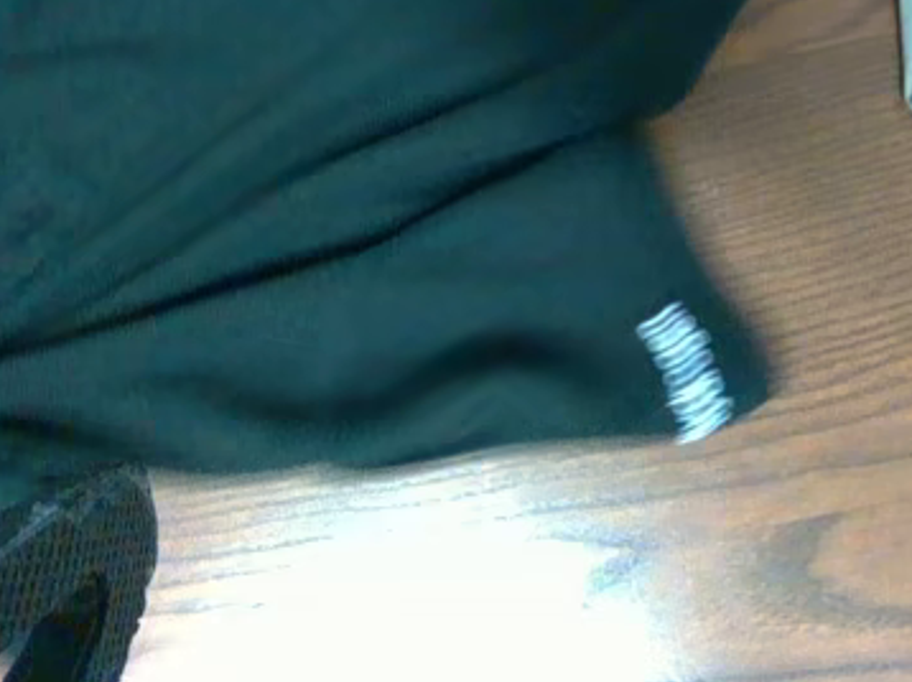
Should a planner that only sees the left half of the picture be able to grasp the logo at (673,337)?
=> no
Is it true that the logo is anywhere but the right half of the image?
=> no
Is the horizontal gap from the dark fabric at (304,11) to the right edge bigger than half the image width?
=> yes
